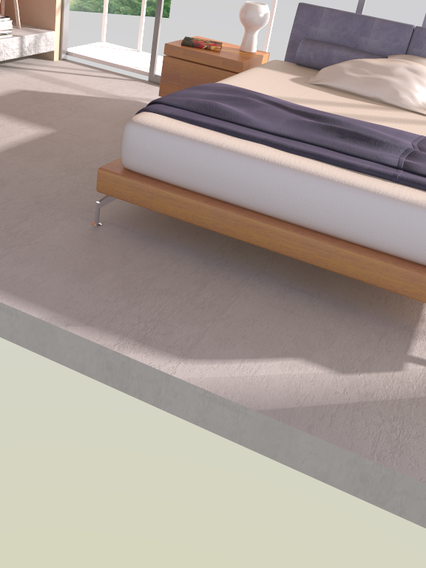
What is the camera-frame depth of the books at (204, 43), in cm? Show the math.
Edge pixels: (182, 40), (222, 46)
True span parallel to the image plane ≈ 29.8 cm
Span in the image = √((222 - 182)² + (46 - 40)²) = 40 px
Focal length ≈ 660 px
Distance from the camera = focal length × true span / span in the image = 660 × 29.8 / 40 = 491.7 cm
